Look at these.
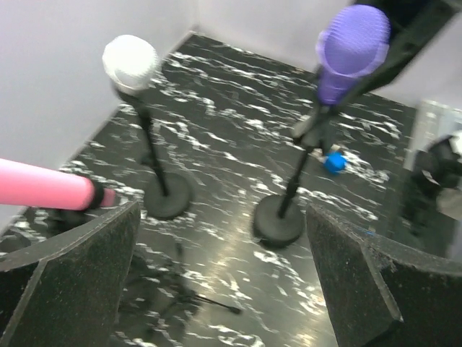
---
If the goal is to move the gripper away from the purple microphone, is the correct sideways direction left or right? Left.
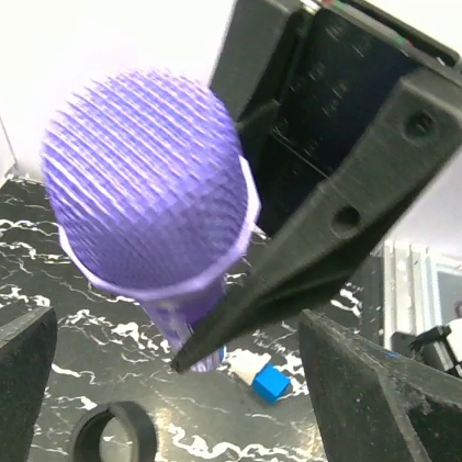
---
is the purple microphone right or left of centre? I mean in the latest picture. Left.
